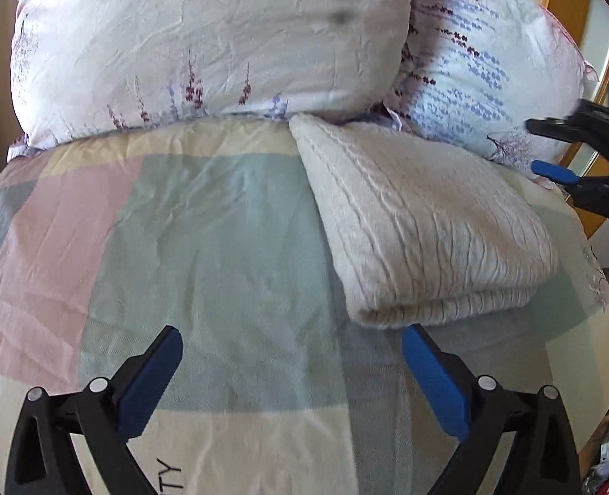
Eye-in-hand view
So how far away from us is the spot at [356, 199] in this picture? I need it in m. That's 0.167 m.
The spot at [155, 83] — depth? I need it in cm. I'd say 21.1 cm.
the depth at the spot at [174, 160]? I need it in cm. Approximately 23.9 cm.
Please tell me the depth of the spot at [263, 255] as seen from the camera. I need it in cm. The spot at [263, 255] sits about 19.1 cm away.
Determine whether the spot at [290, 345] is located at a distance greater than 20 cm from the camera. No
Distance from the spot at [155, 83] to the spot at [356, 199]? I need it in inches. Just about 9.6 in.
